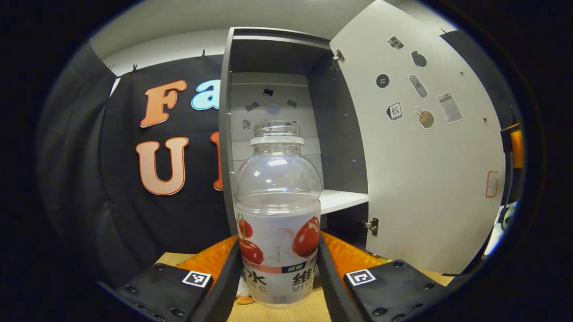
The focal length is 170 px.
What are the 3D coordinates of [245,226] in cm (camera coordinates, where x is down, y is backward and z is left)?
(4.7, -9.3, 2.5)

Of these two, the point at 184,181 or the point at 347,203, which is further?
the point at 184,181

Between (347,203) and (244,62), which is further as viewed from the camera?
(244,62)

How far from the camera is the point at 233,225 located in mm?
274

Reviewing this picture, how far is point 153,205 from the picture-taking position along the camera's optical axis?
22.60 inches

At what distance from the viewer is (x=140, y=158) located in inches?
22.57

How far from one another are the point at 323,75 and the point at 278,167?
24.34 inches

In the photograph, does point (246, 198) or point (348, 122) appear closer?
point (246, 198)

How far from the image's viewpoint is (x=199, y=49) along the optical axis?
75.8 centimetres

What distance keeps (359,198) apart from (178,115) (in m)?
0.876

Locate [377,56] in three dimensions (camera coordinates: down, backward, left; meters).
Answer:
(-0.292, -0.275, -0.229)

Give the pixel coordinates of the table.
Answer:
[284, 321]

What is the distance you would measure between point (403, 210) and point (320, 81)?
58.8 centimetres

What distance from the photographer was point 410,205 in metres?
0.258

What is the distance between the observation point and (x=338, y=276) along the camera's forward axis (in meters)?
0.067

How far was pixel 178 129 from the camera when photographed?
661 mm

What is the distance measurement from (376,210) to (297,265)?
346 millimetres

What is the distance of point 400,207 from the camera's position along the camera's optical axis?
0.924 feet
